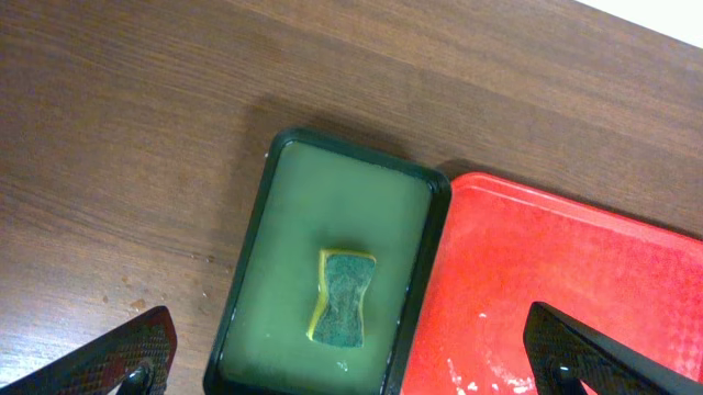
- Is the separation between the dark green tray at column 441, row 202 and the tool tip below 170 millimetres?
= no
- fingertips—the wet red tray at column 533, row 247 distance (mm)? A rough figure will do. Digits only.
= 393
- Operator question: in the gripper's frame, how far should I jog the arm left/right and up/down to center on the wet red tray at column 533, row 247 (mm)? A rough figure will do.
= right by 215; down by 166
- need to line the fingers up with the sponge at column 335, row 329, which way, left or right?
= left
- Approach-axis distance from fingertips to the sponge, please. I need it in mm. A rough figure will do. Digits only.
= 188
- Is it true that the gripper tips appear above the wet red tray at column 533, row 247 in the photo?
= no
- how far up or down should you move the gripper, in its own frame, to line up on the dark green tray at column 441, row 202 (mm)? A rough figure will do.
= down by 99
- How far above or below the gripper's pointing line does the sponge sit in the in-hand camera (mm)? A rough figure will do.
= down by 200
